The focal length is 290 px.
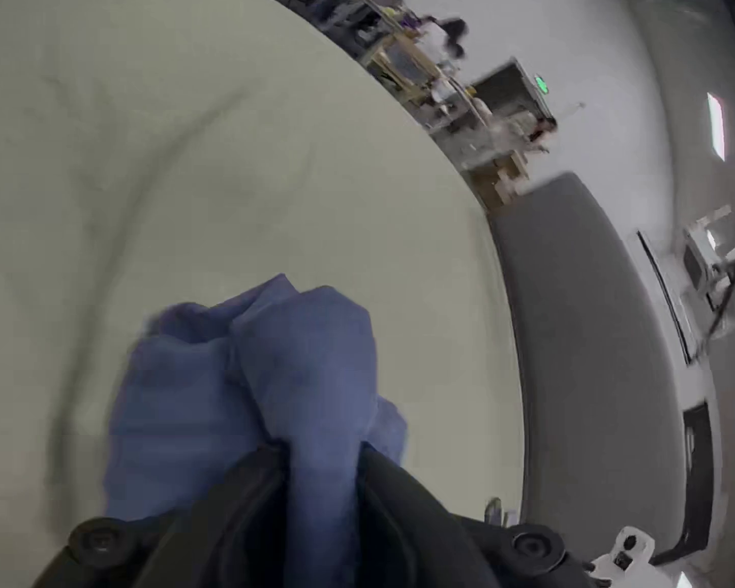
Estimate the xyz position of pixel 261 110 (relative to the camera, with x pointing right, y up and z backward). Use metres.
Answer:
(-0.145, 0.272, -0.349)

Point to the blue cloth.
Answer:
[308,369]

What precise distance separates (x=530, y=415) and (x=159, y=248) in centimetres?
95.6

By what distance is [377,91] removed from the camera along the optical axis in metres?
0.878

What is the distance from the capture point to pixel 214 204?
24.7 centimetres

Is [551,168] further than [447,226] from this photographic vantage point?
Yes

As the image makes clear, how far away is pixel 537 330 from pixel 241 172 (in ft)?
3.159

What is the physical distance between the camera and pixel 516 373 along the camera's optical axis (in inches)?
33.20

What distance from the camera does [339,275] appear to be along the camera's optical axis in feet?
1.148

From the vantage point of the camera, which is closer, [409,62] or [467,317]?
[467,317]

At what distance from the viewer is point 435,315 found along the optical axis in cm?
51.1

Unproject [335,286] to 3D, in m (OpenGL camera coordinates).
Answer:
(-0.037, 0.009, -0.336)

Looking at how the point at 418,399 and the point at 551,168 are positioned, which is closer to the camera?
the point at 418,399

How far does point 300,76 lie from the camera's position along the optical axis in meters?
0.489

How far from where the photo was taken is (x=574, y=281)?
2.801 ft

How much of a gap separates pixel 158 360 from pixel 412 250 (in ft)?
1.501

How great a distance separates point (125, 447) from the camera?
118 millimetres

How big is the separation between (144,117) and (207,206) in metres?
0.136
